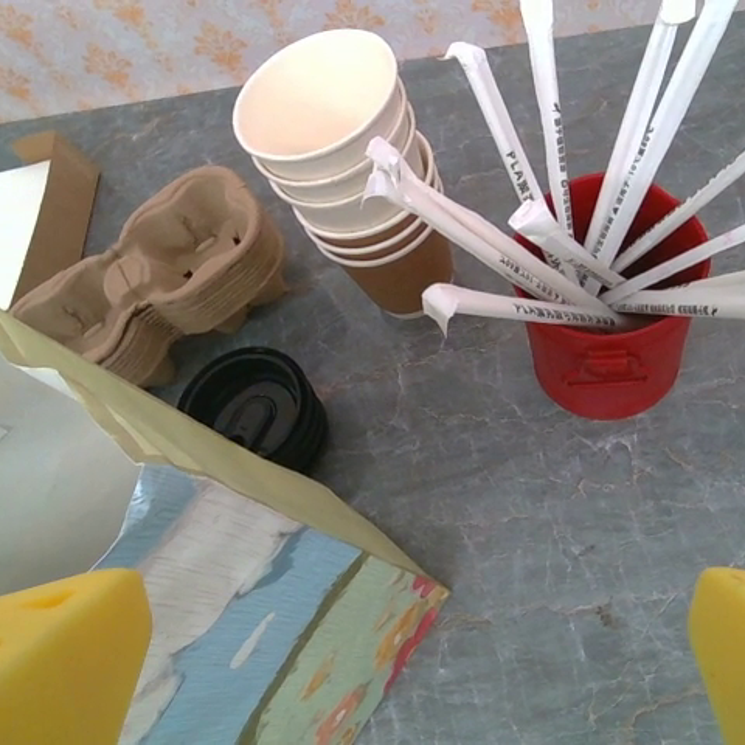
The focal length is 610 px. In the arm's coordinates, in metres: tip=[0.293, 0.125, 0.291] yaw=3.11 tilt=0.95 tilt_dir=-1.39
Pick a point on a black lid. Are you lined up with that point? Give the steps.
Black lid: pixel (252, 395)
Where the gripper would land, going straight down: (562, 651)
Error right in the image ~ -0.185 m
Error up in the image ~ 0.159 m
Image right, in the arm's axes = (cos(yaw), sin(yaw)) = (cos(3.11), sin(3.11)) = (-1.000, 0.032)
Image up, in the arm's axes = (-sin(yaw), cos(yaw)) = (-0.032, -1.000)
Move = error right * image right + error up * image up = -0.185 * (-1.000, 0.032) + 0.159 * (-0.032, -1.000) = (0.180, -0.165) m
Goal = tip + move = (0.293, 0.125) + (0.180, -0.165) = (0.473, -0.040) m
Distance to move = sqrt(0.180**2 + (-0.165)**2) = 0.244 m
Lined up (within 0.02 m)? 0.244 >= 0.02, so no
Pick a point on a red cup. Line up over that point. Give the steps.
Red cup: pixel (601, 376)
Where the gripper would land, going straight down: (562, 651)
Error right in the image ~ 0.039 m
Error up in the image ~ 0.124 m
Image right, in the arm's axes = (cos(yaw), sin(yaw)) = (cos(3.11), sin(3.11)) = (-1.000, 0.032)
Image up, in the arm's axes = (-sin(yaw), cos(yaw)) = (-0.032, -1.000)
Move = error right * image right + error up * image up = 0.039 * (-1.000, 0.032) + 0.124 * (-0.032, -1.000) = (-0.043, -0.123) m
Goal = tip + move = (0.293, 0.125) + (-0.043, -0.123) = (0.250, 0.002) m
Distance to move = sqrt((-0.043)**2 + (-0.123)**2) = 0.130 m
Lined up already (within 0.02 m)? 0.130 >= 0.02, so no
